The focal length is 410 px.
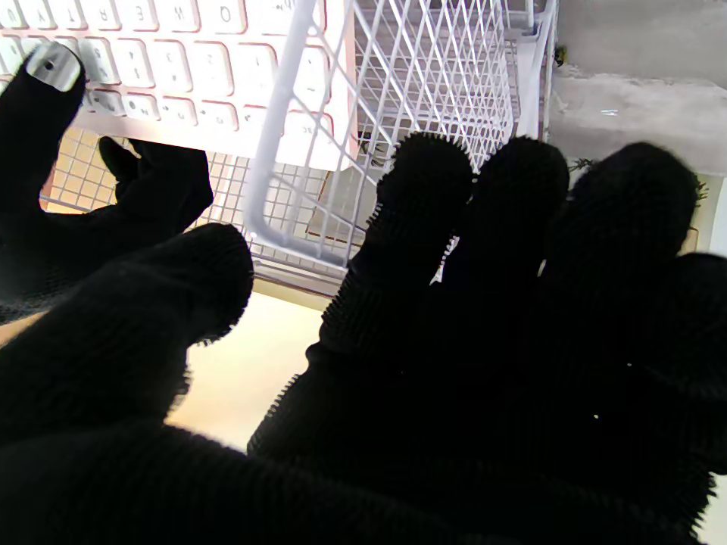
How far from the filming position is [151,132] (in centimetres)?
19.3

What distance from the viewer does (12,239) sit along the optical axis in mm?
168

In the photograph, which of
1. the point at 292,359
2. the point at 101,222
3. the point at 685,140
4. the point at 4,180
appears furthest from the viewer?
the point at 292,359

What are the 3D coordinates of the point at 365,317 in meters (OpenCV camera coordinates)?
(0.001, 0.010, 0.091)

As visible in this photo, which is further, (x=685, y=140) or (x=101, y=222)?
(x=685, y=140)

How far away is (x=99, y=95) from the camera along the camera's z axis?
0.632 ft

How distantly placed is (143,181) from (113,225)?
2.8cm

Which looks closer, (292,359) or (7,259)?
(7,259)

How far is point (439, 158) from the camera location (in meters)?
0.09

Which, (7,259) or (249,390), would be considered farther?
(249,390)

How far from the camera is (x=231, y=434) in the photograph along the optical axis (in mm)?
529

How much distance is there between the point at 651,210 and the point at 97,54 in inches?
8.44

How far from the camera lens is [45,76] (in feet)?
0.56

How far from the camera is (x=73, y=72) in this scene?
0.18m

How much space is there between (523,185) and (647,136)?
0.30m

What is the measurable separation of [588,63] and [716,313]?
0.24 meters

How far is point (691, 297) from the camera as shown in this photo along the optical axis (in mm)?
63

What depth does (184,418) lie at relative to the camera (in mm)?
562

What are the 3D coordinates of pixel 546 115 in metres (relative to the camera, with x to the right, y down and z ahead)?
(0.143, -0.123, 0.315)

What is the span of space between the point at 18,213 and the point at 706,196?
0.54 metres

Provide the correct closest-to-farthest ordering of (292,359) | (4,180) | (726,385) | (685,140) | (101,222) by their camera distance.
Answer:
(726,385), (4,180), (101,222), (685,140), (292,359)

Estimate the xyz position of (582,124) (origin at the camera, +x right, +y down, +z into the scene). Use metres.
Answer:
(0.174, -0.117, 0.316)

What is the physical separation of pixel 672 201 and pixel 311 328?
1.592 ft
